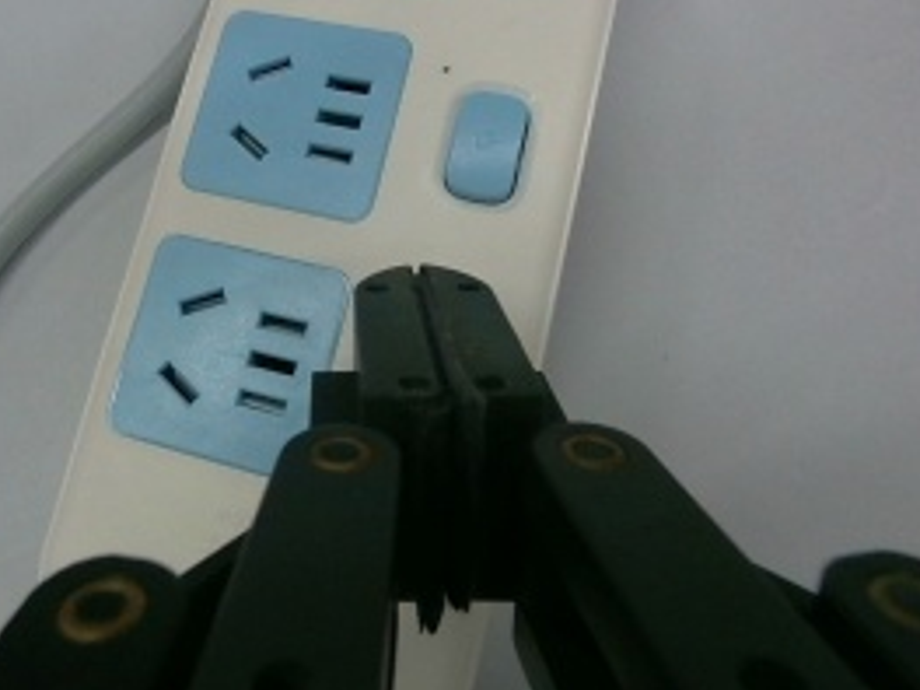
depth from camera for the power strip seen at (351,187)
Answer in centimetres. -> 12.5 centimetres
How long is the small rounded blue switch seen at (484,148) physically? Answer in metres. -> 0.019 metres
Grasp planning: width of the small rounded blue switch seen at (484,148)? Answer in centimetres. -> 1.1 centimetres
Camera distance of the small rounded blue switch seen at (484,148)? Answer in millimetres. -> 122 millimetres
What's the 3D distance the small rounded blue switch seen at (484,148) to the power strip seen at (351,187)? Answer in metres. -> 0.022 metres
